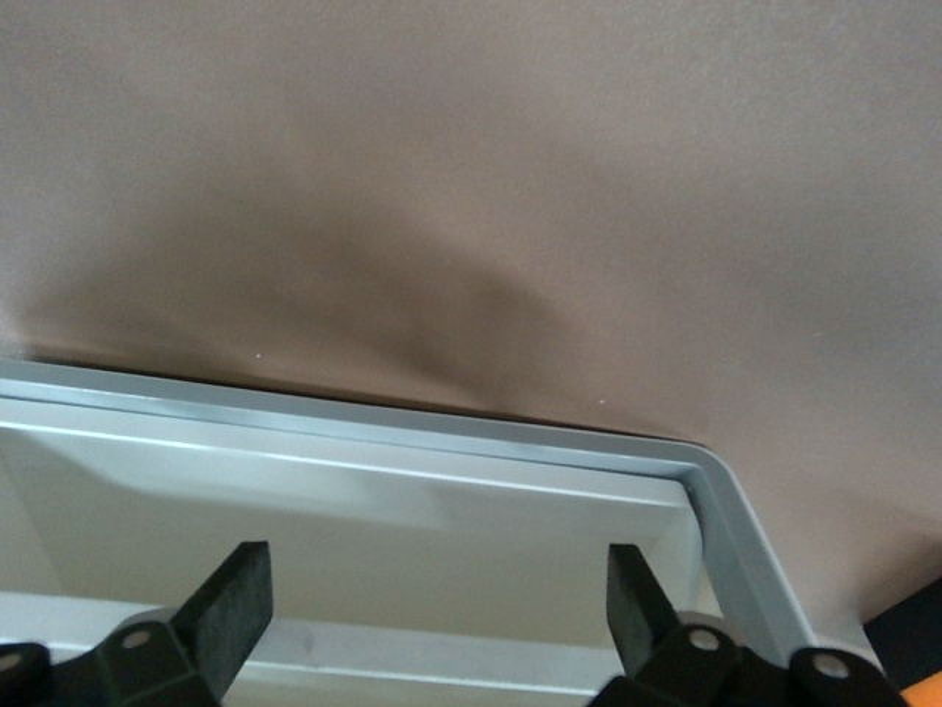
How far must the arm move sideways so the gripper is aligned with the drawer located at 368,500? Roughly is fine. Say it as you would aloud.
Left by three centimetres.
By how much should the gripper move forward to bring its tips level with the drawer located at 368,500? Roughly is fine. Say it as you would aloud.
Four centimetres.
